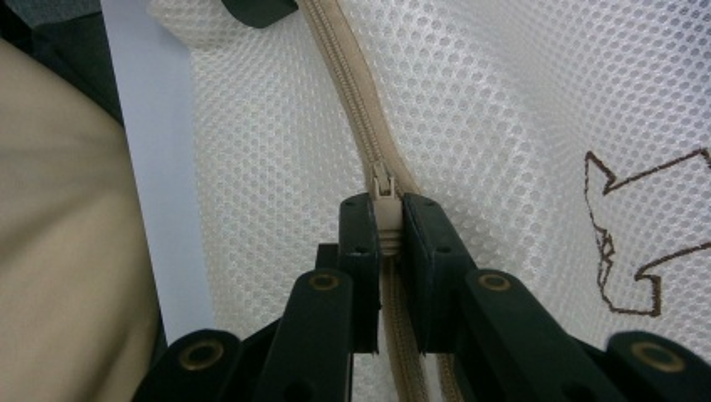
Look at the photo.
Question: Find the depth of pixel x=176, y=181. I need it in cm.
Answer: Around 14.0 centimeters.

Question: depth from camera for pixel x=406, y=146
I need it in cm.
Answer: Around 9.8 centimeters.

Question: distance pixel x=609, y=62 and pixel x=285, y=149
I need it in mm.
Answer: Around 125 millimeters.

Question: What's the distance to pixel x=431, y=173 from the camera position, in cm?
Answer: Around 9.7 centimeters.

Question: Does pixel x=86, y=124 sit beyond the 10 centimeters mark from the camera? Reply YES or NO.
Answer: YES.

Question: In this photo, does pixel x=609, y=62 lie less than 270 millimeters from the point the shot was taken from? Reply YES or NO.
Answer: YES.

